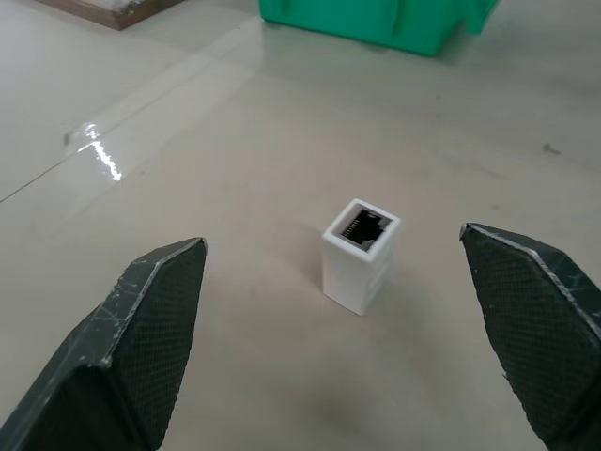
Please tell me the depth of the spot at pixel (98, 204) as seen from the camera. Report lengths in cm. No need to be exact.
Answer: 18 centimetres
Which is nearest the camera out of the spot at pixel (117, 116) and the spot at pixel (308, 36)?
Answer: the spot at pixel (117, 116)
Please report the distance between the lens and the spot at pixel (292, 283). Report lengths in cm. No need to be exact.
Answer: 14 centimetres
